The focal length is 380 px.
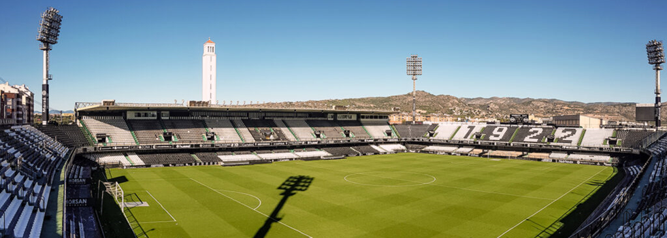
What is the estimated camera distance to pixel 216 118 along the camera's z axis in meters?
56.5

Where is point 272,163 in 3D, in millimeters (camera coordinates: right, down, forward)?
(-7850, 5745, 48375)

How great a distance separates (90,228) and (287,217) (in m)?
9.89

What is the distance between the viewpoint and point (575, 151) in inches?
2117

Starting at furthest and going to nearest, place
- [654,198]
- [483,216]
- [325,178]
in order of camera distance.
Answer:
[325,178] → [483,216] → [654,198]

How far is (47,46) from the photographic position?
42156 millimetres

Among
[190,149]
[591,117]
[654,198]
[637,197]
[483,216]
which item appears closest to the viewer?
[654,198]

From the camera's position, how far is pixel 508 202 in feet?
88.4

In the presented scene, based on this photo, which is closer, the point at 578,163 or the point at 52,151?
the point at 52,151

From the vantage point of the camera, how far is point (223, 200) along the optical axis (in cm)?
2697

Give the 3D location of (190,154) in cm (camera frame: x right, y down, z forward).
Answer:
(-1855, 454, 4859)

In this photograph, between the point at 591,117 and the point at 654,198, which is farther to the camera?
the point at 591,117

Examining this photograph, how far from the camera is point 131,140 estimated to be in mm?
46375

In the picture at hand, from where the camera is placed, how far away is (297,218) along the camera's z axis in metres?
22.2

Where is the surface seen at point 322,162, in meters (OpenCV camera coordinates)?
(-1.43, 5.85, 50.84)

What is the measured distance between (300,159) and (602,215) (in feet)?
130

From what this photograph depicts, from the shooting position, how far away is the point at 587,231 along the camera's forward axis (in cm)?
1658

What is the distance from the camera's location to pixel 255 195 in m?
28.5

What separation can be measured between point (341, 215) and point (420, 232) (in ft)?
17.4

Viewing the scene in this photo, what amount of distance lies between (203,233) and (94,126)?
35.7m

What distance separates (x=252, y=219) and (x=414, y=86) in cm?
5642

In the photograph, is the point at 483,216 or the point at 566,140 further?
the point at 566,140

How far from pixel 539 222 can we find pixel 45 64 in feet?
165
